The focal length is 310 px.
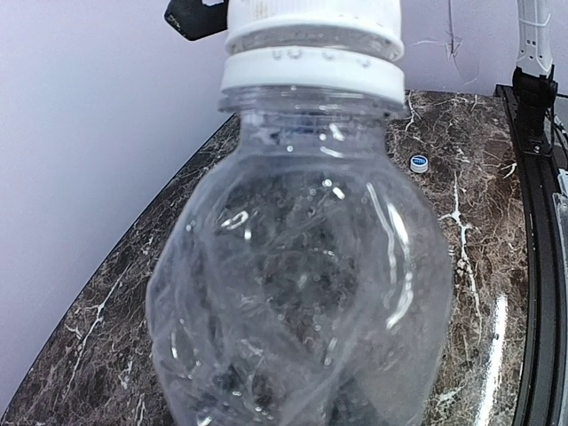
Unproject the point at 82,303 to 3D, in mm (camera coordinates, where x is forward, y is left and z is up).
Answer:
(483, 369, -169)

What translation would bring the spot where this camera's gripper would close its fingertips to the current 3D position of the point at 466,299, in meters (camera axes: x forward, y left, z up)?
(0.212, -0.223, -0.047)

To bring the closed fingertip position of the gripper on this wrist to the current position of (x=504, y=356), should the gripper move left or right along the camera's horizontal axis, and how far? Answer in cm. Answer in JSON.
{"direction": "right", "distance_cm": 24.6}

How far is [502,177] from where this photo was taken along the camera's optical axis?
1.329ft

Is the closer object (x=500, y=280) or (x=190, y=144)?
(x=500, y=280)

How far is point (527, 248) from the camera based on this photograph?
31.2 centimetres

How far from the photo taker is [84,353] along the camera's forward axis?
40.1 cm

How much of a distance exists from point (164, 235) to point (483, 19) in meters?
0.867

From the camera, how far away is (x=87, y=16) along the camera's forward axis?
0.439m

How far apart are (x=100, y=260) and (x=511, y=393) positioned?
720 mm

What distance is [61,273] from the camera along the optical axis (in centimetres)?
49.3

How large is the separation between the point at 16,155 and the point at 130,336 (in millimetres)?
372

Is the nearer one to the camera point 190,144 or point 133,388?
point 133,388

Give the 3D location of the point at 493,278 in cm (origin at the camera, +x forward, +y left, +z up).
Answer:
(30.9, -27.0, -8.0)

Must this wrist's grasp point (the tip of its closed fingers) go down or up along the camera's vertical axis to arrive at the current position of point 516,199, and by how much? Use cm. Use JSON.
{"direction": "up", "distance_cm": 7.7}

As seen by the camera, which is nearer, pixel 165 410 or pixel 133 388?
pixel 165 410

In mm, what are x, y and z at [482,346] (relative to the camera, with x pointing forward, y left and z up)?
(260, -227, -146)

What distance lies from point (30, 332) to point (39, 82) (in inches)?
18.76

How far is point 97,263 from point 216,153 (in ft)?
1.220

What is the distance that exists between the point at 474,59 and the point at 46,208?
1.017 meters

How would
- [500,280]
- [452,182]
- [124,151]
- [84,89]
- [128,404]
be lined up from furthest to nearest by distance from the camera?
1. [124,151]
2. [84,89]
3. [452,182]
4. [128,404]
5. [500,280]

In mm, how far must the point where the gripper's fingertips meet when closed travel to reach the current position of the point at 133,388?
371

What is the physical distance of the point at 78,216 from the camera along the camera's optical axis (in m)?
0.518

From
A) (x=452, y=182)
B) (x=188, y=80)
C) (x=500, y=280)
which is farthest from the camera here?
(x=188, y=80)

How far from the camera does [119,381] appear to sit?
35.5cm

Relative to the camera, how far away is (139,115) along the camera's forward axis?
23.95 inches

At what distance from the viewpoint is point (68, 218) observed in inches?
19.67
